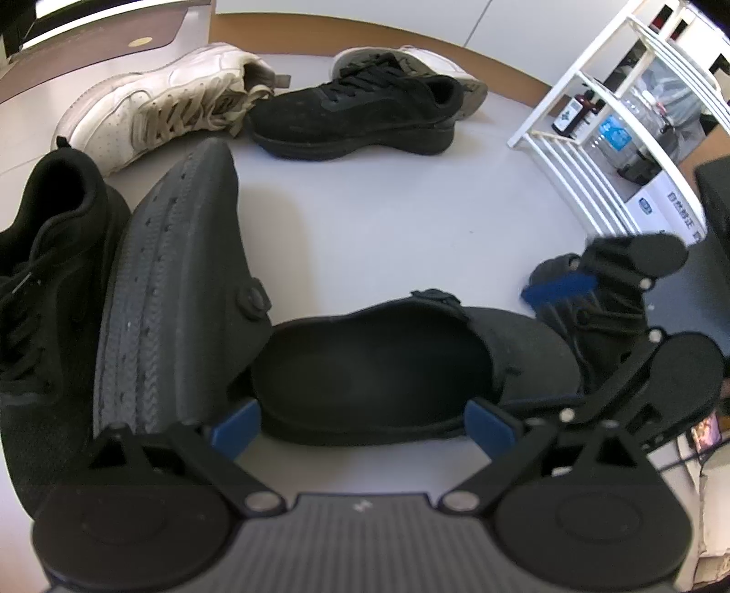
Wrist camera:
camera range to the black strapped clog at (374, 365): 9.2 inches
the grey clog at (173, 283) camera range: 6.0 inches
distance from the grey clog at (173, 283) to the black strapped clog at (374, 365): 5.6 inches
